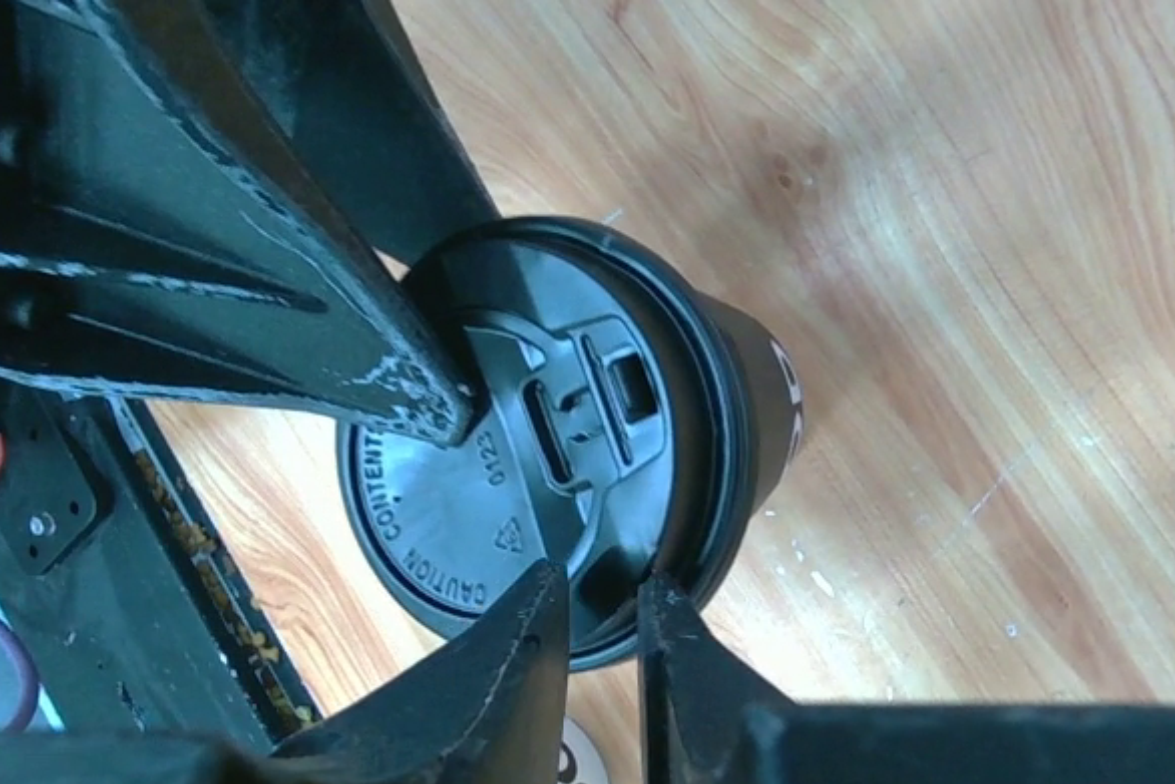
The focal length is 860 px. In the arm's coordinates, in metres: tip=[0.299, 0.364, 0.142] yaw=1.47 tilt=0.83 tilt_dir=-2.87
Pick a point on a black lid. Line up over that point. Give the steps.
Black lid: at (576, 482)
Spot straight below the gripper: (612, 574)
Gap right in the image: about -0.008 m
Gap up in the image: about 0.016 m
Image right, in the arm's axes = (cos(yaw), sin(yaw)) = (cos(1.47), sin(1.47)) = (0.101, 0.995)
Image up, in the arm's axes = (-sin(yaw), cos(yaw)) = (-0.995, 0.101)
Move = gap right * image right + gap up * image up = -0.008 * (0.101, 0.995) + 0.016 * (-0.995, 0.101) = (-0.017, -0.006) m
New position = tip + move = (0.299, 0.364) + (-0.017, -0.006) = (0.282, 0.358) m
Length of the move = sqrt((-0.017)^2 + (-0.006)^2) = 0.018 m
Lined up before the move (within 0.02 m)? 0.018 < 0.02, so yes
